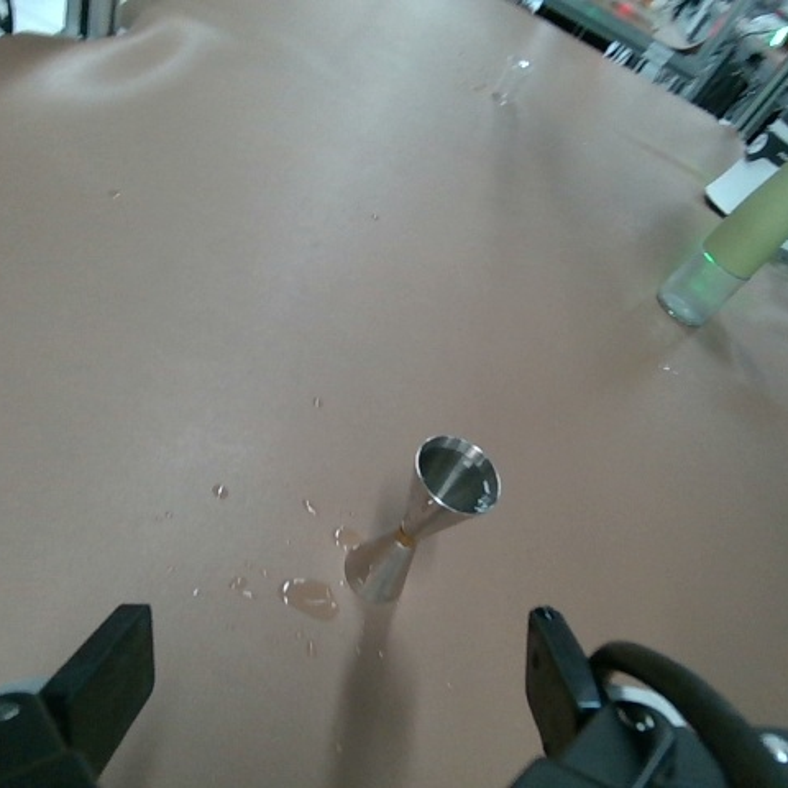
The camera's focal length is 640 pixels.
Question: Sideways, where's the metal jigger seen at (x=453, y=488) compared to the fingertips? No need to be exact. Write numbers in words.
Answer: five centimetres to the right

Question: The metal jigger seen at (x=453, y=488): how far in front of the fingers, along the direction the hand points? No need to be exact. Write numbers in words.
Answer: seventeen centimetres

